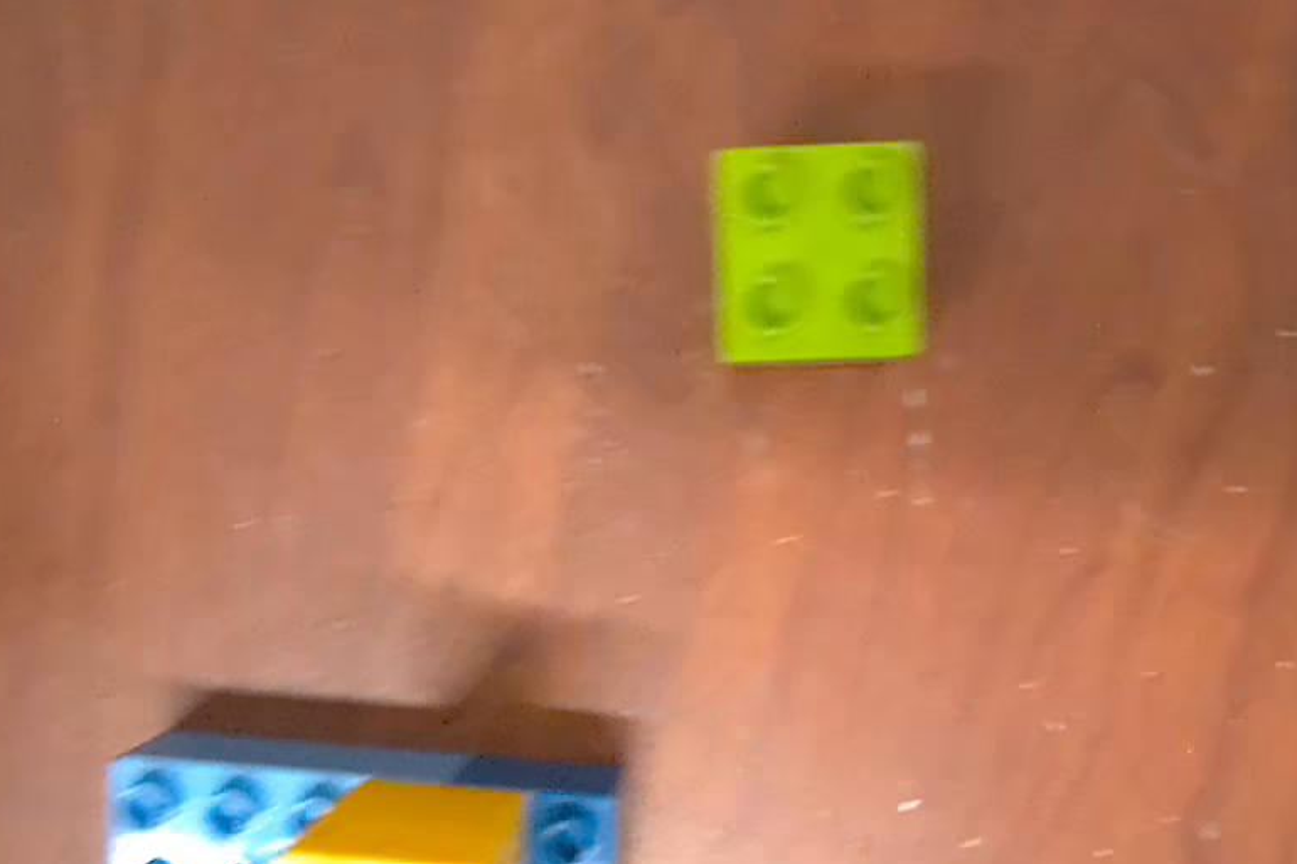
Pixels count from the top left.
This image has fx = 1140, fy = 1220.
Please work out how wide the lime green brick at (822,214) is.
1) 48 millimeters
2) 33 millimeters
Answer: 2
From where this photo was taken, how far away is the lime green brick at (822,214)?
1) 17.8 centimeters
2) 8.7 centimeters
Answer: 1
